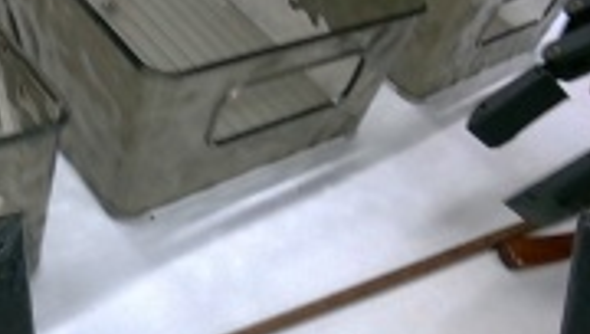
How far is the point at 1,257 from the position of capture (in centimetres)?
8.4

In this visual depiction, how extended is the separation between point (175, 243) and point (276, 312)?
4.9cm

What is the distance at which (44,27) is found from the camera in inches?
10.69

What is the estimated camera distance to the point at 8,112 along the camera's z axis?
0.234 metres

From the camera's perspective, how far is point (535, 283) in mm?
339

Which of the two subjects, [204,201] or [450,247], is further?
[450,247]

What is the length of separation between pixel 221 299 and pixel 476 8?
8.03 inches

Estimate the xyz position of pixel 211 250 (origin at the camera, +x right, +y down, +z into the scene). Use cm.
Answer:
(-3.4, 3.4, 28.6)

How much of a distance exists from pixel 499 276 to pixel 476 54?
0.474 feet

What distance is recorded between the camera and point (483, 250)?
34.0 cm

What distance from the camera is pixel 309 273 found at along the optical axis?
0.968 ft

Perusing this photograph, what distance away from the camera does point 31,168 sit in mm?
205

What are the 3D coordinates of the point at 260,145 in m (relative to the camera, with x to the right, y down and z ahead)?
(-0.015, -0.009, 0.308)

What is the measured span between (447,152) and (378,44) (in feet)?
0.321

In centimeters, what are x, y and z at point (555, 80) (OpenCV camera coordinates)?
(11.0, -3.6, 31.2)

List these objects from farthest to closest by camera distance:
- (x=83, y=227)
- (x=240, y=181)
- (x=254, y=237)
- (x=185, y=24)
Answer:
(x=185, y=24)
(x=240, y=181)
(x=254, y=237)
(x=83, y=227)

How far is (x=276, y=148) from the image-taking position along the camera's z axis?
0.322 metres

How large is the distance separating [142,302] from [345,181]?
0.126m

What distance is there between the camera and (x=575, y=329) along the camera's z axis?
0.317 feet

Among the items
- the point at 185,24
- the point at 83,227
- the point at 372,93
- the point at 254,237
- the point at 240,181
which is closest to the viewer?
the point at 83,227

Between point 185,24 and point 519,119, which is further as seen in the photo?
point 185,24

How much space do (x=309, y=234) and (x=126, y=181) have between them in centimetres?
8.8
